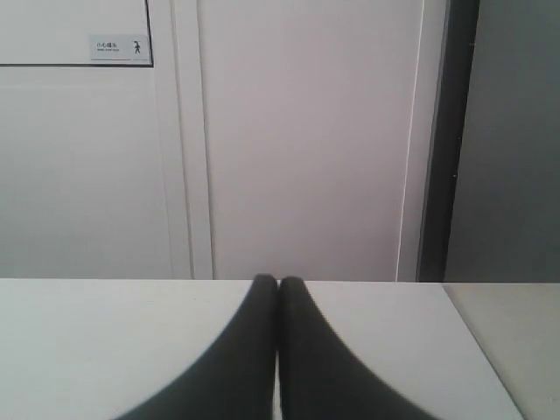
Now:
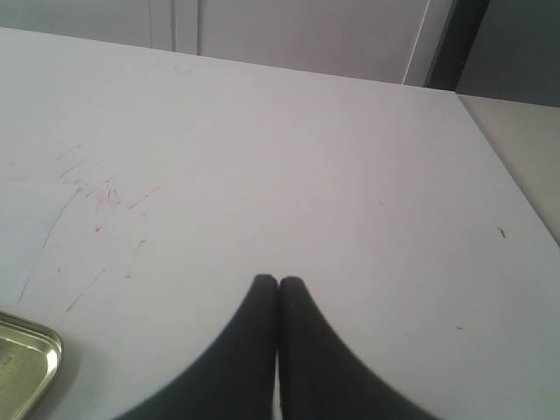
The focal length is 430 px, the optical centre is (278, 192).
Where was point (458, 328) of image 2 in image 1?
out of view
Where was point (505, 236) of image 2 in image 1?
out of view
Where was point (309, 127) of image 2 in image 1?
hidden
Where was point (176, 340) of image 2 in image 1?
out of view
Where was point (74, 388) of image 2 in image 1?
out of view
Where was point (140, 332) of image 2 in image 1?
out of view
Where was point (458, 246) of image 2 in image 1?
out of view
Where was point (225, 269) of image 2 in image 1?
out of view
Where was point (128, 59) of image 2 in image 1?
[163, 302]
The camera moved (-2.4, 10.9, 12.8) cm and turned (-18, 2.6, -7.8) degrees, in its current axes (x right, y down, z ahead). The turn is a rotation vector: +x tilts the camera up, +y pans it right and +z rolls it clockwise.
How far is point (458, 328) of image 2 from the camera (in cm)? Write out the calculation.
In image 1: out of view, so can't triangulate
Depth ≈ 30.4 cm
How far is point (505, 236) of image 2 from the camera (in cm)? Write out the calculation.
In image 1: out of view, so can't triangulate
Depth ≈ 38.7 cm
